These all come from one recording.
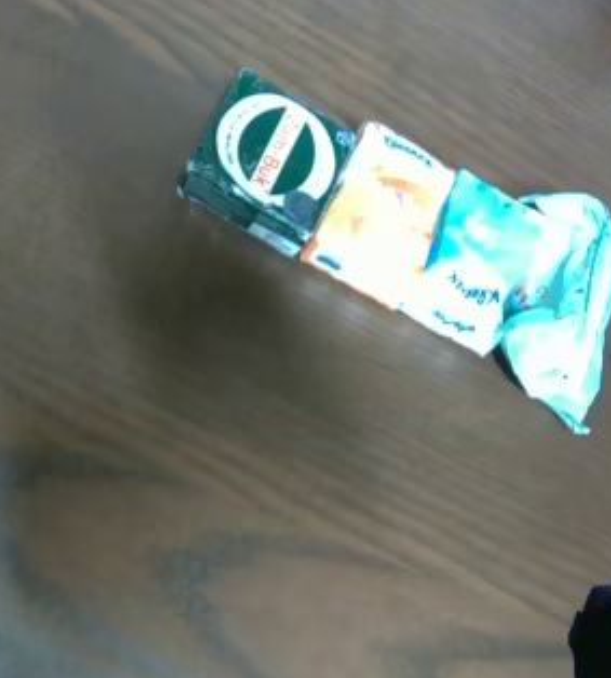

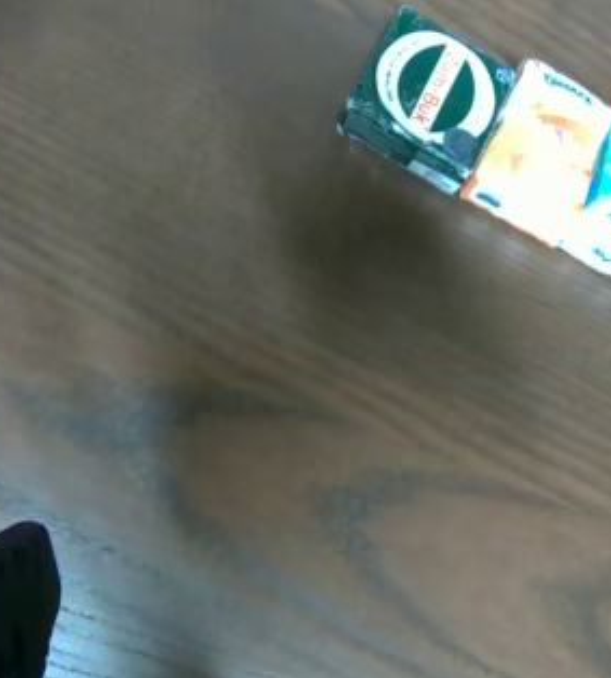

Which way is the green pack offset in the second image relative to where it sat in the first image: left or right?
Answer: right
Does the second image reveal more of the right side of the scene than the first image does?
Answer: no
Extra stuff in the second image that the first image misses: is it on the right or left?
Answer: left
